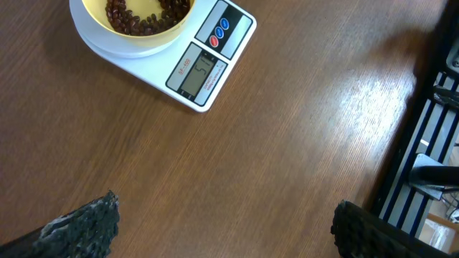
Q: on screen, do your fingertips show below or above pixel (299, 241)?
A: The fingertips appear above pixel (299, 241) in the photo.
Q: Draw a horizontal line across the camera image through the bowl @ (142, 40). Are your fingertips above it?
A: Nope.
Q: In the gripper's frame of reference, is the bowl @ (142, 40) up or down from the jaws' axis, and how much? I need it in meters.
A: It's 0.049 m up.
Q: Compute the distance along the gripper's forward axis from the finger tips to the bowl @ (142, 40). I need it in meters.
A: 0.192 m more.
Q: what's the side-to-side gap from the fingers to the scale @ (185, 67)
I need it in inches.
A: About 2.2 in left, I think.
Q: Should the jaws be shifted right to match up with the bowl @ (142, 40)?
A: Nope
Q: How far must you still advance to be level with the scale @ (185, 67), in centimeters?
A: About 23.0 cm along the axis.
